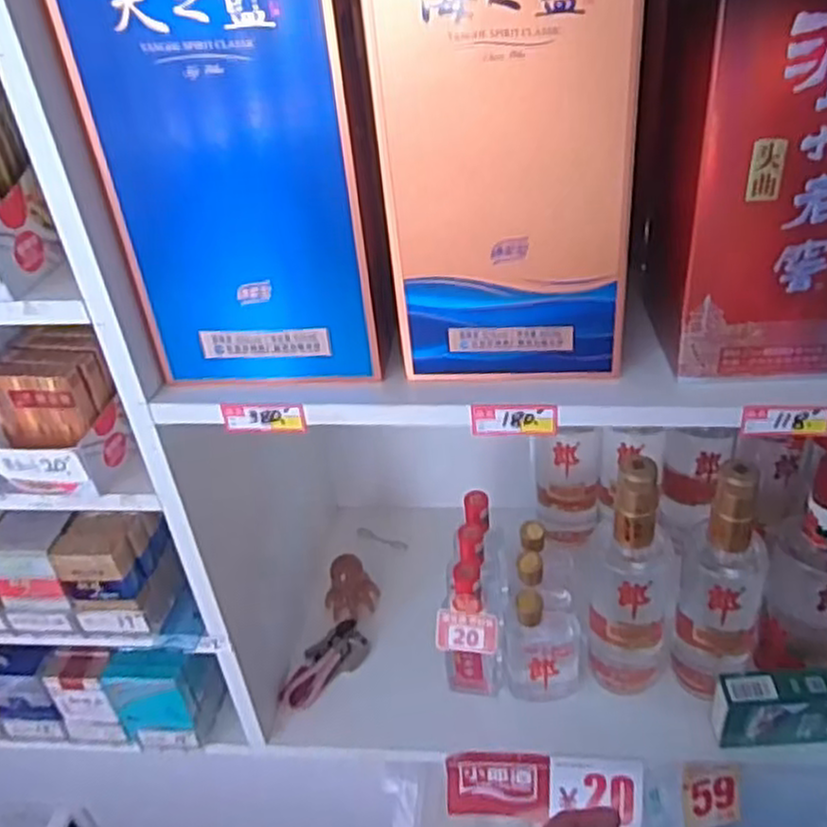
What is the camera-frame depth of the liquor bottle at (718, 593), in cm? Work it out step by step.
Edges: (736, 461), (709, 699)
Physical span across the view ≈ 21.0 cm
Span in pixels = √((736 − 709)² + (699 − 461)²) = 240 px
Focal length ≈ 730 px
Depth = focal length × physical span / span in pixels = 730 × 21.0 / 240 = 63.9 cm
